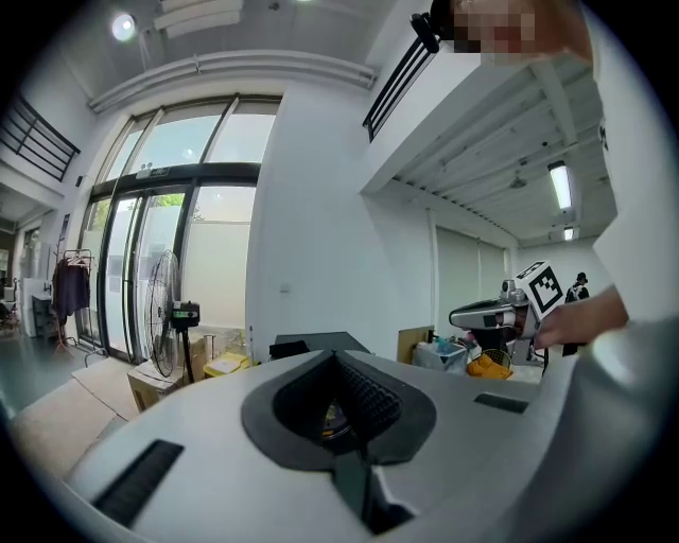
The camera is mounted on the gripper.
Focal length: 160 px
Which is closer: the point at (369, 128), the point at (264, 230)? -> point at (264, 230)
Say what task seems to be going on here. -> Someone seems to be holding and moving hand-held gripper devices, perhaps to record a demonstration.
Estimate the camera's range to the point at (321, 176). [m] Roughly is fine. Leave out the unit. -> 1.7
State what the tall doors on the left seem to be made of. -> They seem to be made of glass panels in dark frames.
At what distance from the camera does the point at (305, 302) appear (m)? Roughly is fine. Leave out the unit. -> 1.5
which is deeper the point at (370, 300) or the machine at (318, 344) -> point at (370, 300)
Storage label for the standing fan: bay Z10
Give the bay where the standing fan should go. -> Bay Z10
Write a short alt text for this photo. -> A fisheye view of a bright, white-walled room with tall glass doors, a standing fan and a person's arm at the right.
